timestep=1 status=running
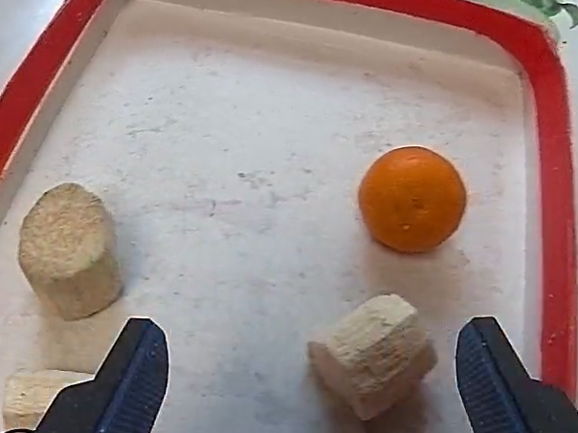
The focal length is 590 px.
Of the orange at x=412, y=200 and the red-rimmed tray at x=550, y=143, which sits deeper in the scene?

The red-rimmed tray

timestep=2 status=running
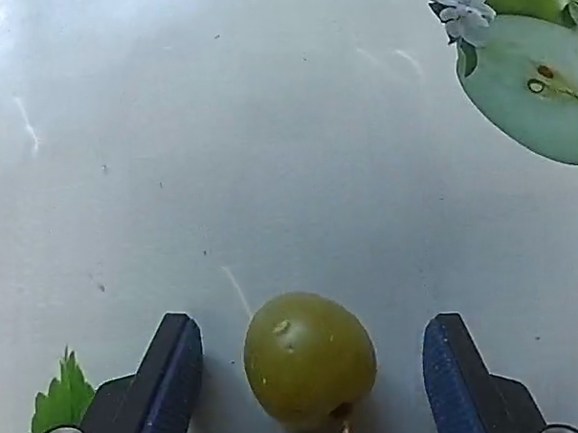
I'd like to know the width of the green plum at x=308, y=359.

About 0.026 m

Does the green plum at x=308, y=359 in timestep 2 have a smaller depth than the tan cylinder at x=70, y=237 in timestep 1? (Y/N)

Y

